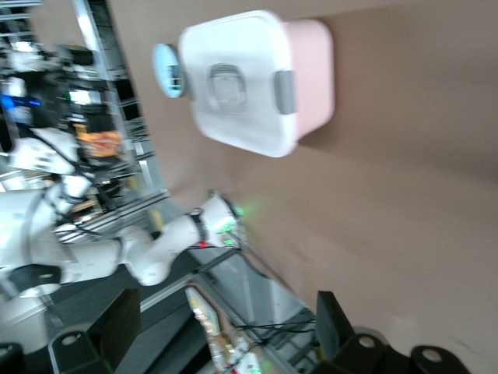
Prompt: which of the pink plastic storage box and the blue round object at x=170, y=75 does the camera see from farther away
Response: blue round object

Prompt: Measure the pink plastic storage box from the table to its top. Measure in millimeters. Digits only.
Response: 160

